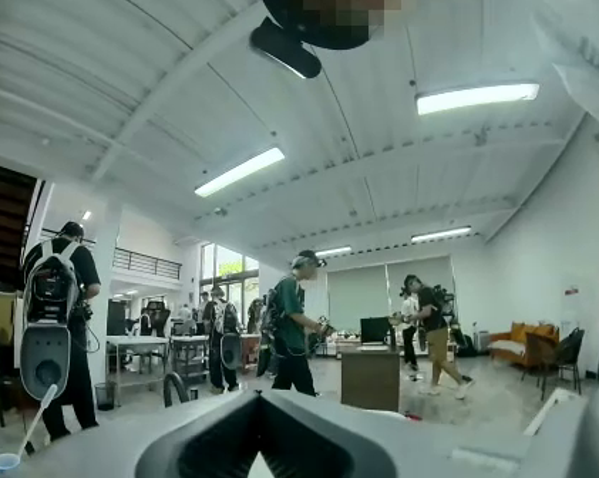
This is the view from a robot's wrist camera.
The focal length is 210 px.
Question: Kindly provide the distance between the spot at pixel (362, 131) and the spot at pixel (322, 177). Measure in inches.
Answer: Straight line: 28.5in.

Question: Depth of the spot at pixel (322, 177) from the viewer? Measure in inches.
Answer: Approximately 107.2in.

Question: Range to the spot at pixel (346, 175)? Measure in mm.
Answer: The depth is 2597mm.

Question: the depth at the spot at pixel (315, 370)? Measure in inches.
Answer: Approximately 145.9in.

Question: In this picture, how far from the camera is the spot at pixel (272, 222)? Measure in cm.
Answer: It's roughly 395.4cm from the lens.

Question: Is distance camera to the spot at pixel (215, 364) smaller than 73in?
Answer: no

